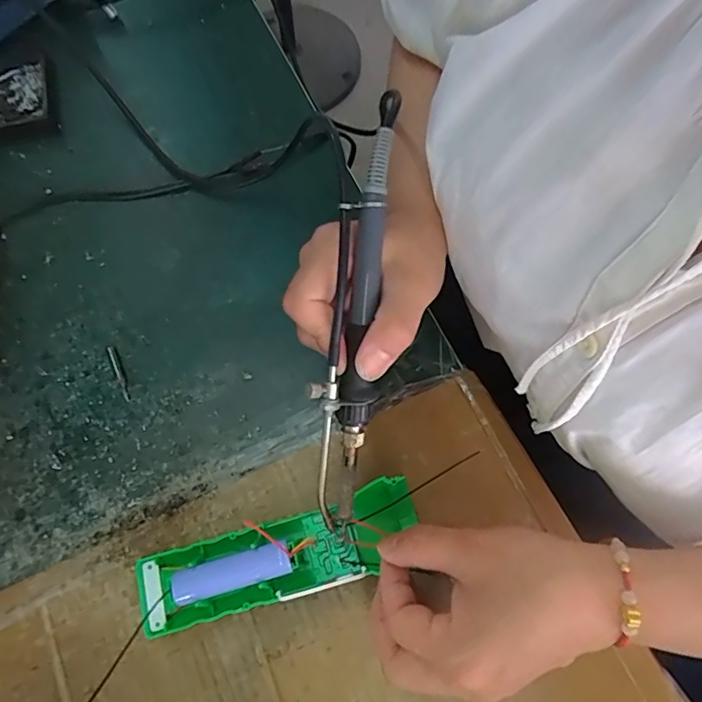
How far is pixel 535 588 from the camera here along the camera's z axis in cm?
21.9

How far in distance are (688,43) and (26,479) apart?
392 mm

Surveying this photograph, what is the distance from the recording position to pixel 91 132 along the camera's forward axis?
383mm

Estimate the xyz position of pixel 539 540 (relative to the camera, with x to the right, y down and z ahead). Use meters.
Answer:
(0.087, 0.087, 0.235)

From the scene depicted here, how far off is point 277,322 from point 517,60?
0.212 m

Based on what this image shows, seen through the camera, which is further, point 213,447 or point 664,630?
point 213,447

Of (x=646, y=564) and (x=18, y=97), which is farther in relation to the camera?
(x=18, y=97)

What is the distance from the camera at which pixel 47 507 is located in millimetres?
314

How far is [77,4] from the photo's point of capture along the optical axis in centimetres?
38.6

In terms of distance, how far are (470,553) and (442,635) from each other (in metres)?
0.037

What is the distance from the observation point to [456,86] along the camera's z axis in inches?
9.42

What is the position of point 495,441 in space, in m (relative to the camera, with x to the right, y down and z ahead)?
(0.091, 0.058, 0.323)

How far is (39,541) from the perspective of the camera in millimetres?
307

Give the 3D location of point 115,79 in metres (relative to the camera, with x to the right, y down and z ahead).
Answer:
(-0.188, -0.217, 0.409)

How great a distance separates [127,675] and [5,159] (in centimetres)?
35.5

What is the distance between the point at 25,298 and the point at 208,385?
0.470 ft

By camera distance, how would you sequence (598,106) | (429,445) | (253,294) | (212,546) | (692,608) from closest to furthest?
(598,106), (692,608), (212,546), (429,445), (253,294)

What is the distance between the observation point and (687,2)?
16.5cm

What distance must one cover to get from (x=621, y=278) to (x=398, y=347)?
0.100 metres

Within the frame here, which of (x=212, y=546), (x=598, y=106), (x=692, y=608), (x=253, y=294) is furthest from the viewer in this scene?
(x=253, y=294)

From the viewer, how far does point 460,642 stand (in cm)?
22.0

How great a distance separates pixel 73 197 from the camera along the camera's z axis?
372 mm

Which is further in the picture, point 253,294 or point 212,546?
point 253,294
